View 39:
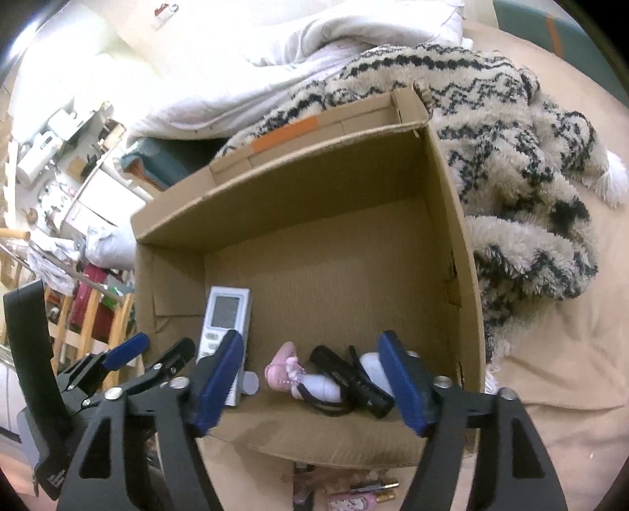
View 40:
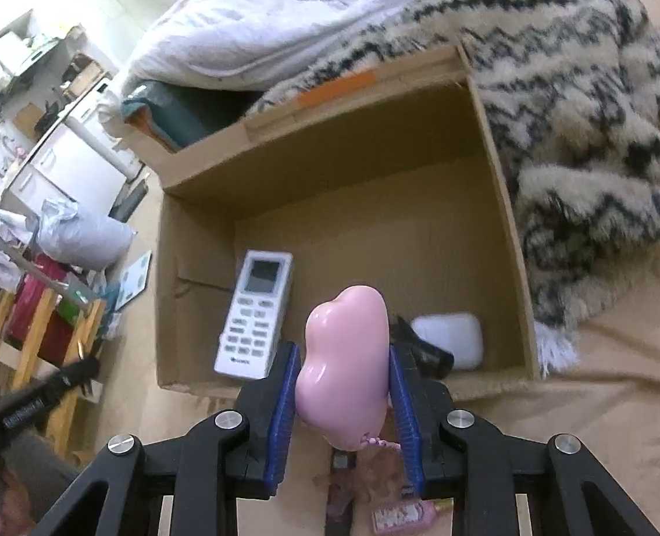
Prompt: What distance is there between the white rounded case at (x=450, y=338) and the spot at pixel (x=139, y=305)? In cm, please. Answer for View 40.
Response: around 156.7 cm

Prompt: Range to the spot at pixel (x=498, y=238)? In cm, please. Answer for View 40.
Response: around 25.9 cm

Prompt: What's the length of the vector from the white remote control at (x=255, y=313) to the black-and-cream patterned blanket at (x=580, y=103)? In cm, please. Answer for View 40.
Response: around 32.6 cm

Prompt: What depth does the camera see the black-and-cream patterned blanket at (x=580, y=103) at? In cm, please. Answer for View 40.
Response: around 21.2 cm

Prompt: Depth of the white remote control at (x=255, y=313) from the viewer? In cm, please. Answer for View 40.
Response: around 30.2 cm

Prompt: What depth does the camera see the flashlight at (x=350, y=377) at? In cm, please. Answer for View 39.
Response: around 18.0 cm

